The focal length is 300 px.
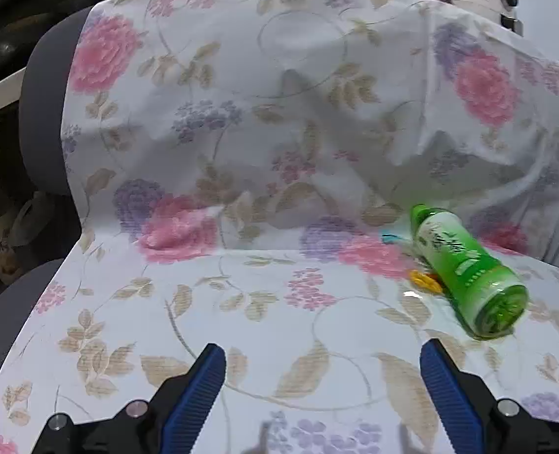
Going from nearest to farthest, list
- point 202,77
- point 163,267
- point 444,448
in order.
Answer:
point 444,448 → point 202,77 → point 163,267

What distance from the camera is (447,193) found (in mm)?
371

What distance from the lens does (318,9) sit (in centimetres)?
28.1

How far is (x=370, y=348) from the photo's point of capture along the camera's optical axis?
216 millimetres

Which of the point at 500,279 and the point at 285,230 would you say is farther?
the point at 285,230

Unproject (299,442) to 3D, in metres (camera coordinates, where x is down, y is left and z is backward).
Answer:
(0.128, -0.008, -0.149)

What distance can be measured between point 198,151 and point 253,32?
145mm

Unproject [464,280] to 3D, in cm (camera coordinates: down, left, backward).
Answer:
(4.5, -16.8, -23.8)

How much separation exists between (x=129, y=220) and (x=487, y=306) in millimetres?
419

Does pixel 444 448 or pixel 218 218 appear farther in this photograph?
pixel 218 218

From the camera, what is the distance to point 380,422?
0.158 metres

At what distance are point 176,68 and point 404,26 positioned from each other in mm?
268

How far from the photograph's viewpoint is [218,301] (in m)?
0.274

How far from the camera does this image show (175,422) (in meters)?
0.067

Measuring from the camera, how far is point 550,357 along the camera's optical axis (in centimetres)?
18.9

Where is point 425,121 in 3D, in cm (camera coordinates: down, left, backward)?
(-13.4, -17.0, -32.3)

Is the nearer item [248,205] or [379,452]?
[379,452]

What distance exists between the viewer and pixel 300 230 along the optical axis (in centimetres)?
38.3

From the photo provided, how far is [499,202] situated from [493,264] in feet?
0.660

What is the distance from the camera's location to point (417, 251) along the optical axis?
35.9cm

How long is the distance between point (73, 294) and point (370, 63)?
0.422 m

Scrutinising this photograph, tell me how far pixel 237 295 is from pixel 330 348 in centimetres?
10.4

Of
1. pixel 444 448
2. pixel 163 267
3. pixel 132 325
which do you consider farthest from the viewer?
pixel 163 267
